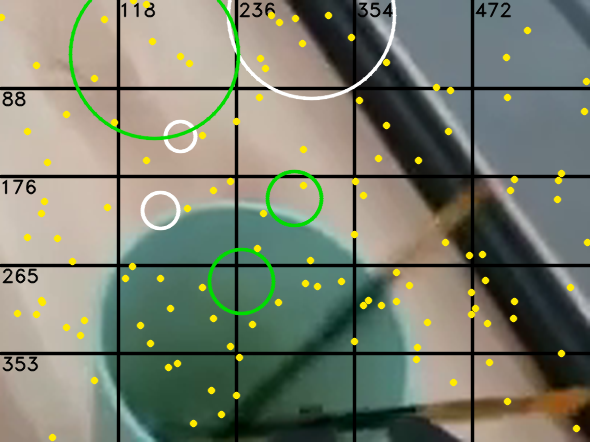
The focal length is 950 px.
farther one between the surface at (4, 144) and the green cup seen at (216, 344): the surface at (4, 144)
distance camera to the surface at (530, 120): 199.9 cm
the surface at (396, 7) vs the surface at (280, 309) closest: the surface at (280, 309)
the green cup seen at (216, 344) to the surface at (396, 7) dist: 189.6 cm
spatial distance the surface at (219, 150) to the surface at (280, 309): 15.3 cm
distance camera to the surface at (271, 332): 27.4 cm
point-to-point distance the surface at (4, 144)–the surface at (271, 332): 16.2 cm
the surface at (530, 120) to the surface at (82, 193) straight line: 173.5 cm
